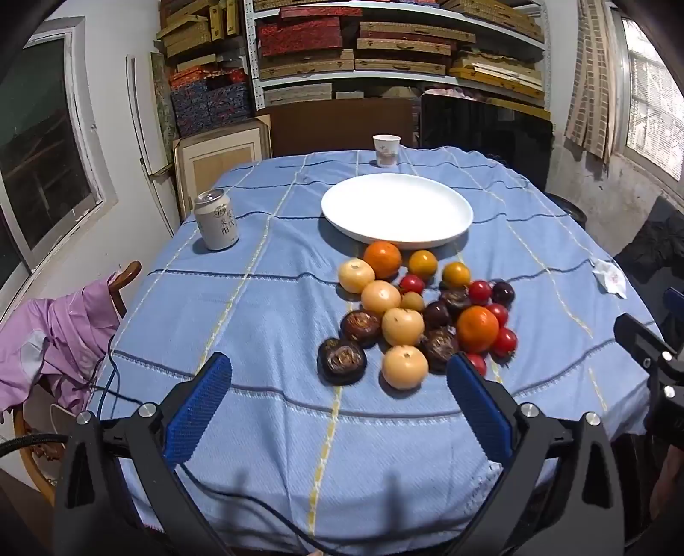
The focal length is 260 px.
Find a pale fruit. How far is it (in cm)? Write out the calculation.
Location: (402, 325)
Opposite edges: (381, 326), (424, 326)
Apparent size = 424 − 381 = 43 px
True size ≈ 4.1 cm
Distance from the camera = focal length × true size ÷ apparent size = 260 × 4.1 ÷ 43 = 24.8 cm
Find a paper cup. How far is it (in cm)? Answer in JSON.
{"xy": [385, 143], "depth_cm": 60.3}
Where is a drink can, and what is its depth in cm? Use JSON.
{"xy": [214, 217], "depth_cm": 36.7}
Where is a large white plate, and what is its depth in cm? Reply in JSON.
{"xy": [407, 211], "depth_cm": 45.0}
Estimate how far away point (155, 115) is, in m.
1.069
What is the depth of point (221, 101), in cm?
122.7
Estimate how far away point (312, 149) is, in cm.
137.7
